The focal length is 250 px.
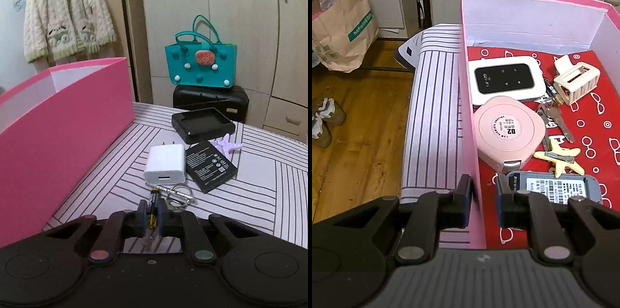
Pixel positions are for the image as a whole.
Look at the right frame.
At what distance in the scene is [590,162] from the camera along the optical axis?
24.9 centimetres

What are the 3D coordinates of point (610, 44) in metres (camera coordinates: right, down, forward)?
(0.195, -0.144, 0.271)

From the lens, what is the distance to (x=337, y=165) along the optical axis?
3.168 ft

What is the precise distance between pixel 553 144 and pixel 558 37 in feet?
0.544

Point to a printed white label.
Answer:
[559,187]

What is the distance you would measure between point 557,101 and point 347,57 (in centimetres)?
93.8

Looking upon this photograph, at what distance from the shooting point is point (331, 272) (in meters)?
0.050

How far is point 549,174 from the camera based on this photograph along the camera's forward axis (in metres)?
0.240

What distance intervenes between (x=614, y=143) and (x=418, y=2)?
1.215 m

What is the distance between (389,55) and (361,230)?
134.0 cm

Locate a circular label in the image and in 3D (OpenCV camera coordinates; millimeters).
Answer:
(509, 132), at (43, -22, 245)

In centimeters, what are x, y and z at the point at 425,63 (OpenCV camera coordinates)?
(-5.7, -12.3, 32.5)

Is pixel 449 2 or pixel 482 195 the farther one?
pixel 449 2

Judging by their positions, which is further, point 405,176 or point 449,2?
point 449,2

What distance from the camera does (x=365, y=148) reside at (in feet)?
3.295

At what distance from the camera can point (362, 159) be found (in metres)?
0.981

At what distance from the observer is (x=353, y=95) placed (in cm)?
112.7

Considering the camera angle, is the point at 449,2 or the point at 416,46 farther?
the point at 449,2

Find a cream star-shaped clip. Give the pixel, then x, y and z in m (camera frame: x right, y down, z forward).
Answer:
(562, 157), at (0.099, 0.005, 0.243)

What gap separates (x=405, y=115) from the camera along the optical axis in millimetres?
1073
